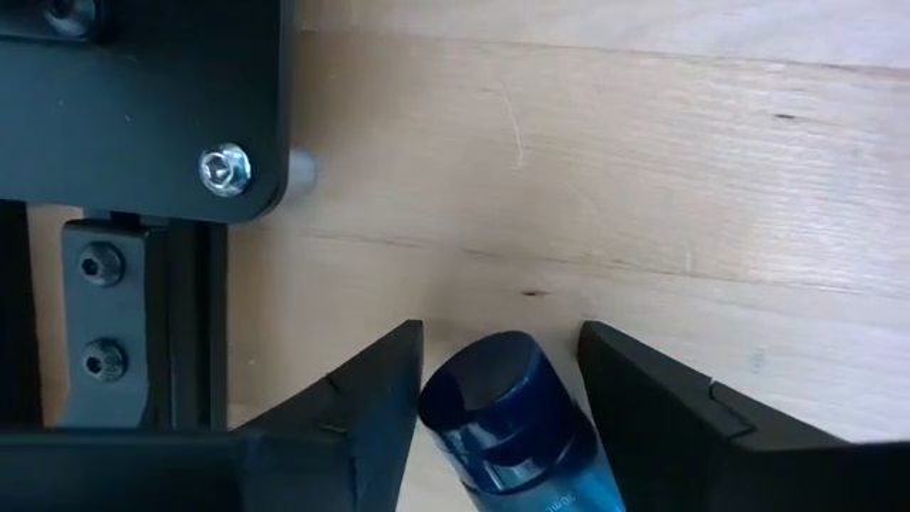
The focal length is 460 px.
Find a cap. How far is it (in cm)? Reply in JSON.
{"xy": [484, 384], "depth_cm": 8.7}
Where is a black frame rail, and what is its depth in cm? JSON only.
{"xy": [142, 115], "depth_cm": 8.2}
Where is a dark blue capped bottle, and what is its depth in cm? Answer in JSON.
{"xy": [519, 435], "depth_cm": 8.3}
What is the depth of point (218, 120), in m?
0.08
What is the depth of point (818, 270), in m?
0.10
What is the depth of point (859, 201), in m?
0.10
